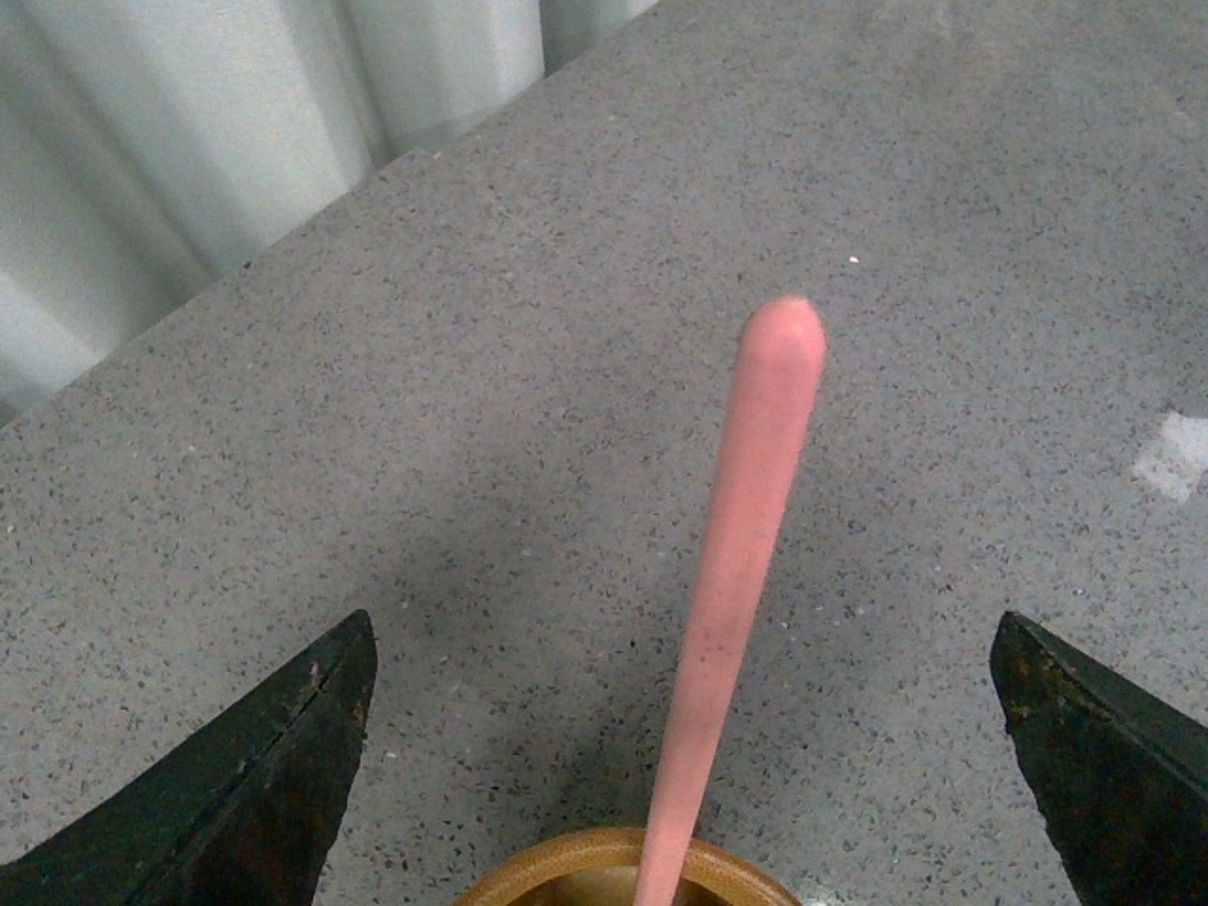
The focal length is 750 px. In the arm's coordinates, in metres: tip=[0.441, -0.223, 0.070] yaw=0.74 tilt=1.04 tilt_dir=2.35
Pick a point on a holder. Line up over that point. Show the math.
Holder: pixel (550, 871)
Where the gripper would land: (663, 630)
Error right in the picture ≈ -0.019 m
Error up in the picture ≈ -0.028 m
Picture right, in the arm's axes = (cos(yaw), sin(yaw)) = (cos(0.74), sin(0.74)) = (0.738, 0.674)
Picture up, in the arm's axes = (-sin(yaw), cos(yaw)) = (-0.674, 0.738)
Move = error right × picture right + error up × picture up = -0.019 × (0.738, 0.674) + (-0.028) × (-0.674, 0.738) = (0.005, -0.033) m
Goal = tip + move = (0.441, -0.223) + (0.005, -0.033) = (0.446, -0.256) m
Distance to move = √(0.005² + (-0.033)²) = 0.033 m
Lined up before moving (within 0.02 m)? 0.033 ≥ 0.02, so no
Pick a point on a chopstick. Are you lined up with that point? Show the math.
Chopstick: pixel (740, 548)
Where the gripper would land: (663, 630)
Error right in the picture ≈ 0.008 m
Error up in the picture ≈ 0.001 m
Picture right, in the arm's axes = (cos(yaw), sin(yaw)) = (cos(0.74), sin(0.74)) = (0.738, 0.674)
Picture up, in the arm's axes = (-sin(yaw), cos(yaw)) = (-0.674, 0.738)
Move = error right × picture right + error up × picture up = 0.008 × (0.738, 0.674) + 0.001 × (-0.674, 0.738) = (0.005, 0.006) m
Goal = tip + move = (0.441, -0.223) + (0.005, 0.006) = (0.446, -0.217) m
Distance to move = √(0.005² + 0.006²) = 0.008 m
Lined up (within 0.02 m)? 0.008 < 0.02, so yes
